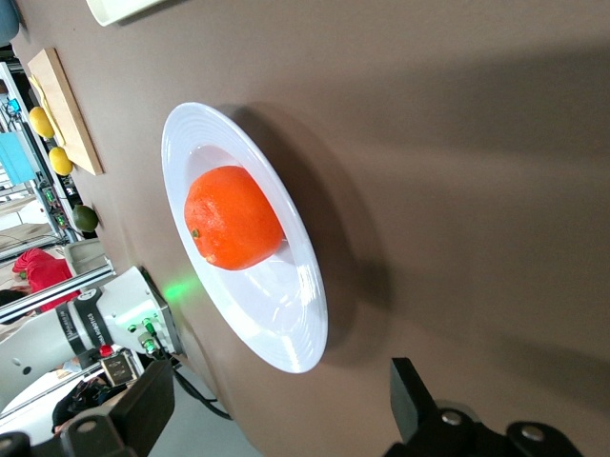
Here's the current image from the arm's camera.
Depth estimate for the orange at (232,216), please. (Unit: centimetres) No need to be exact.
24
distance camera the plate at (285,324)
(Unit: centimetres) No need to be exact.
29
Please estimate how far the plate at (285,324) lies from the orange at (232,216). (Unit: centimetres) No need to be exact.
10
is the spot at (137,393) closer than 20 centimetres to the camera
Yes
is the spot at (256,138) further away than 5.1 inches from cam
Yes
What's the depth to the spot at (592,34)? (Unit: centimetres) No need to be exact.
10
